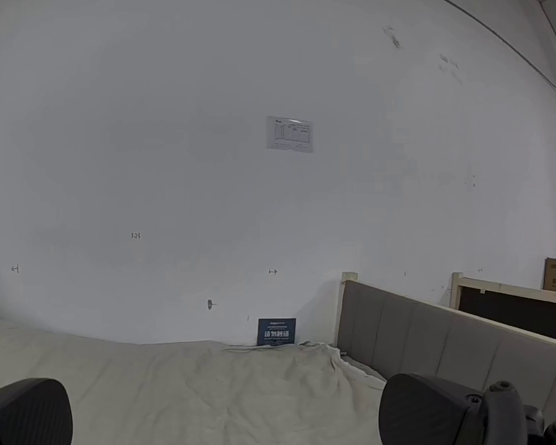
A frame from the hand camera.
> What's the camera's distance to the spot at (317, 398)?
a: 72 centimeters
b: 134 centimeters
a
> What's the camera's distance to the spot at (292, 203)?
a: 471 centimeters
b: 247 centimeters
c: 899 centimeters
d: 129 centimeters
d
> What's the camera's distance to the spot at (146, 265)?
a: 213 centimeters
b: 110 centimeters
b
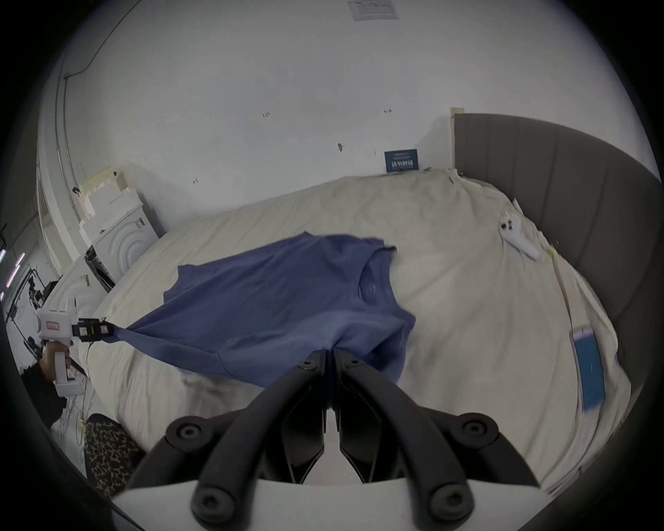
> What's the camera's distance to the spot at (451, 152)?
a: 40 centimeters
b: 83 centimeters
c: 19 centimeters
b
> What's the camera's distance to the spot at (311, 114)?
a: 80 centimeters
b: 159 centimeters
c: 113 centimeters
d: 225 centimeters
a
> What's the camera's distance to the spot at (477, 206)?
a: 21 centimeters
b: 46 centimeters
b
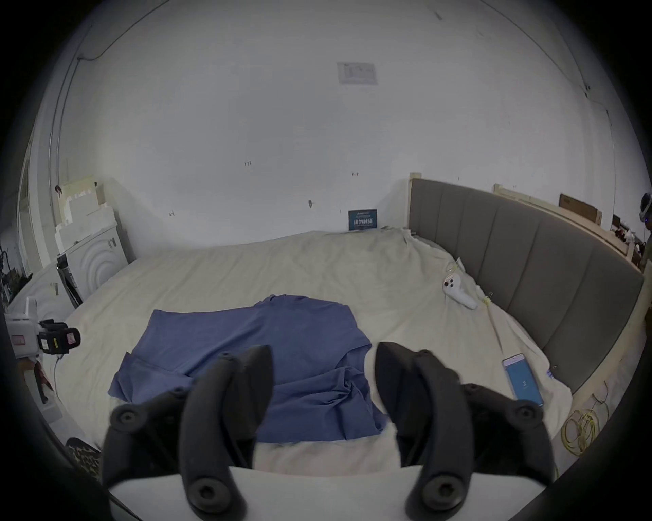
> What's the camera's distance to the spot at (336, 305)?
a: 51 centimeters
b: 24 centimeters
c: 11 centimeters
a
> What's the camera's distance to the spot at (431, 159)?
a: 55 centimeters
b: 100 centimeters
b
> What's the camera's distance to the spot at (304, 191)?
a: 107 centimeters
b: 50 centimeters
a
